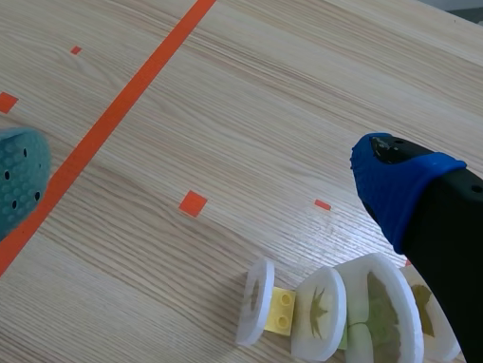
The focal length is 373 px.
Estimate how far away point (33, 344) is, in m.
0.275
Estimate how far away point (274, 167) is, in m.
0.366
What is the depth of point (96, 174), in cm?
34.3
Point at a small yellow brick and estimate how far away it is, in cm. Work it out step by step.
Pixel: (282, 309)
Edge pixels: (276, 333), (286, 289)
Size in the image = sqrt((286 - 276)**2 + (333 - 289)**2) = 45 px
Actual size ~ 3.4 cm
Distance = focal length * actual size / size in the image = 373 * 3.4 / 45 = 28.2 cm
